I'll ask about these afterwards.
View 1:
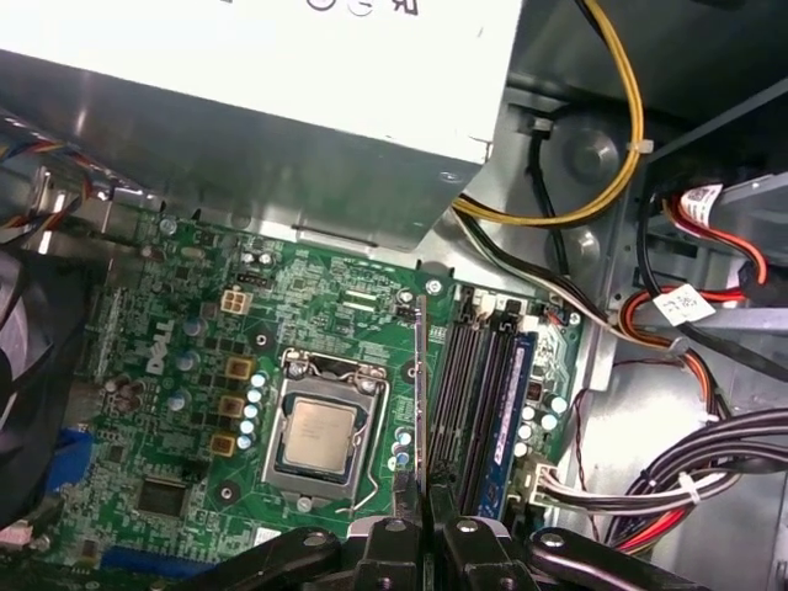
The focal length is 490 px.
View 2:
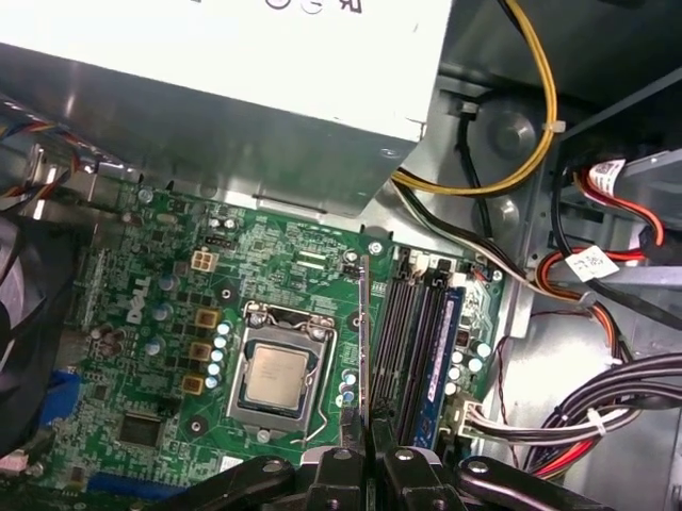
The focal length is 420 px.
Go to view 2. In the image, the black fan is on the left.
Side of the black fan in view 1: left.
